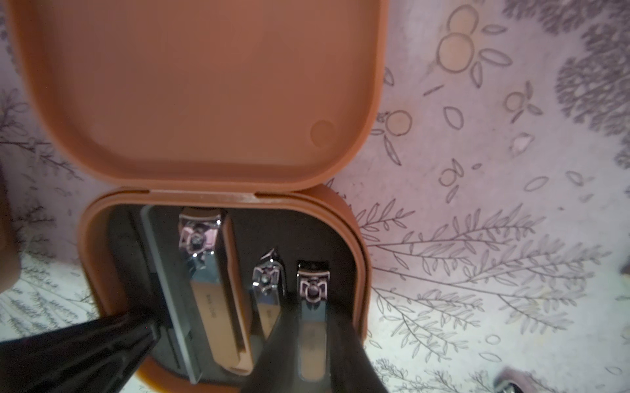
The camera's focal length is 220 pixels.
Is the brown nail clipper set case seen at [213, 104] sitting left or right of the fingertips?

Relative to the gripper, the brown nail clipper set case seen at [213, 104] is on the left.

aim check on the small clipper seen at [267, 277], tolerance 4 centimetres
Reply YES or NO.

YES

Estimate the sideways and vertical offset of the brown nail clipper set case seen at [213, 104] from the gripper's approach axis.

In gripper coordinates, pointing the fingers straight at the brown nail clipper set case seen at [213, 104] calls for a shift of 3.3 centimetres left and 8.0 centimetres up.

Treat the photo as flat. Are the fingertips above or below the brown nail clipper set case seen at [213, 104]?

The fingertips appear below the brown nail clipper set case seen at [213, 104] in the photo.

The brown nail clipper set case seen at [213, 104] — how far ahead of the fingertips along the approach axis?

The remaining forward travel before the fingers are even with the brown nail clipper set case seen at [213, 104] is 1.4 centimetres.

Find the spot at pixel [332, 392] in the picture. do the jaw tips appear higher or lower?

The jaw tips are higher in the picture.

